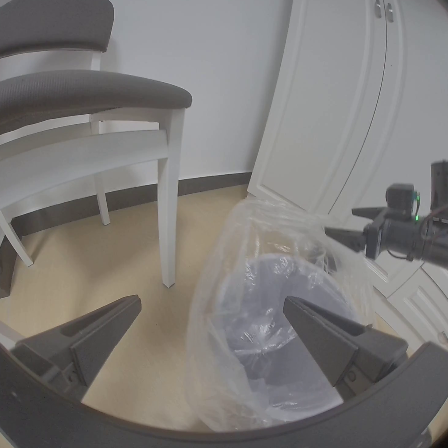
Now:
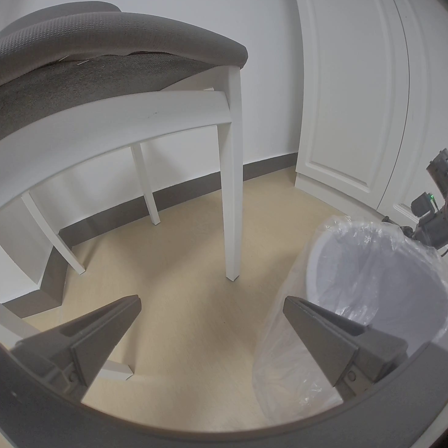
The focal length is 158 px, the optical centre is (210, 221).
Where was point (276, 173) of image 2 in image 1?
[229, 189]
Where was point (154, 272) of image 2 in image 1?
[98, 272]
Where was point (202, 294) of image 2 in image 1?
[139, 297]
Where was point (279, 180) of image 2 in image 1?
[230, 196]
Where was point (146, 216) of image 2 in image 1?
[96, 215]
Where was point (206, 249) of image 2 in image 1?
[149, 255]
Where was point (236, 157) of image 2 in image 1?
[170, 186]
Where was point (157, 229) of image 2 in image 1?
[106, 230]
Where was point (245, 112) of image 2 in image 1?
[209, 128]
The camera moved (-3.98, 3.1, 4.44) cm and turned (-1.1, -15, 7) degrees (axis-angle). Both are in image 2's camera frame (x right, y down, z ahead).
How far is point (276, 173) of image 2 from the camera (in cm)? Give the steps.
Same point in image 1: (229, 189)
Lens distortion: too large to triangulate
Depth by eye: about 90.1 cm
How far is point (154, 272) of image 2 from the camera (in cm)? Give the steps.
Same point in image 1: (98, 272)
Lens distortion: too large to triangulate
Depth by eye: about 42.8 cm
